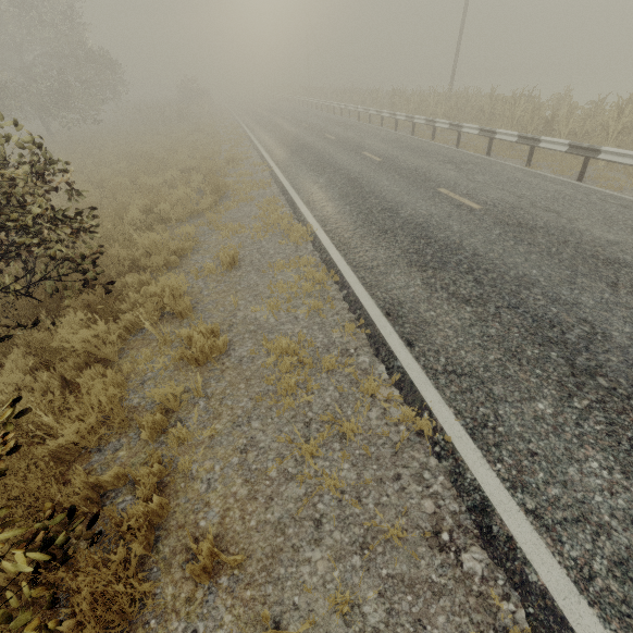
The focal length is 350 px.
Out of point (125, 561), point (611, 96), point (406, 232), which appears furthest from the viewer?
point (611, 96)

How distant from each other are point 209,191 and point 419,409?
32.3ft

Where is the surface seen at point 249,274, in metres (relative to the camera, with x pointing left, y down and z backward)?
(1.26, -0.79, -6.59)

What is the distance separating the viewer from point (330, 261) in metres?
6.56

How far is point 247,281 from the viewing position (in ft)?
21.0

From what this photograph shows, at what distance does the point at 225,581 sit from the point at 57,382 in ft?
11.0

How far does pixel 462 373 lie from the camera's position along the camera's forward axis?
386 cm

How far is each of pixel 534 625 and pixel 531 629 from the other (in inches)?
1.2

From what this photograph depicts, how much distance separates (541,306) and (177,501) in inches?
192

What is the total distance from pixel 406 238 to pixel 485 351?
3400 mm

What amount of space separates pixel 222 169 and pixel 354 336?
40.1 ft

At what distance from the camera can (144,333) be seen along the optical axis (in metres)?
5.33

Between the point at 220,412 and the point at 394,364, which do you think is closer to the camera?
the point at 220,412

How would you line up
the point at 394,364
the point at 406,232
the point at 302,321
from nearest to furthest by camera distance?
the point at 394,364
the point at 302,321
the point at 406,232

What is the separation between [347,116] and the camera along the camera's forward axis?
89.7 ft

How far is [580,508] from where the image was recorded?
262 centimetres

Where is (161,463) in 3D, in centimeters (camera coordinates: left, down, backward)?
(153, 145, -342)

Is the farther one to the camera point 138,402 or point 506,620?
point 138,402

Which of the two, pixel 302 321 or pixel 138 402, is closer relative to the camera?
pixel 138 402

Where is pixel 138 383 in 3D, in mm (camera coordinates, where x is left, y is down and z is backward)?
(2249, 846, -4409)

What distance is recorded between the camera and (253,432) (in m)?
3.65

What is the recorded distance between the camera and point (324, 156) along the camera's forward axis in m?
14.0

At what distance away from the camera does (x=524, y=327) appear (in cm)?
435
